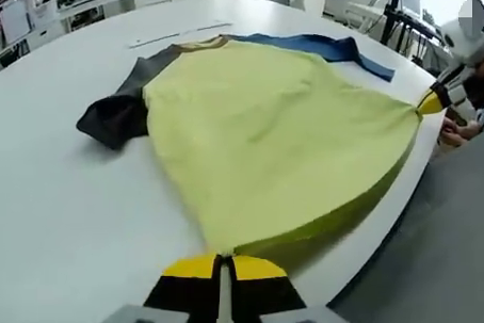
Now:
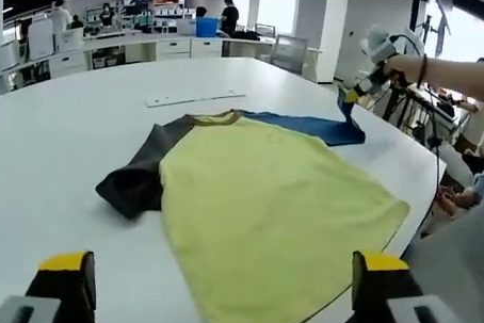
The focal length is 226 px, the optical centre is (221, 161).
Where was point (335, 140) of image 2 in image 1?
[333, 56]
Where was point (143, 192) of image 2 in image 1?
[126, 117]
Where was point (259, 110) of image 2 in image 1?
[249, 33]
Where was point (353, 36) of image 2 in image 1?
out of view
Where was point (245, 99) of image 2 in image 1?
[233, 26]
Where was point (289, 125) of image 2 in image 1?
[281, 44]
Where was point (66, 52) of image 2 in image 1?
[43, 26]
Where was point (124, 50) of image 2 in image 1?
[102, 11]
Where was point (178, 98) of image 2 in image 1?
[161, 35]
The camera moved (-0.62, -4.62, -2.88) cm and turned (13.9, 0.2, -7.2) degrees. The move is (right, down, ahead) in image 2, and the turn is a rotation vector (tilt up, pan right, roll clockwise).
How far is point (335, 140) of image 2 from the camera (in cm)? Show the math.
Match in image 1: (333, 56)
Lens distortion: too large to triangulate
Depth ~ 47.8 cm
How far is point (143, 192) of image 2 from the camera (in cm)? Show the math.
Match in image 1: (126, 117)
Lens distortion: too large to triangulate
Depth ~ 29.0 cm
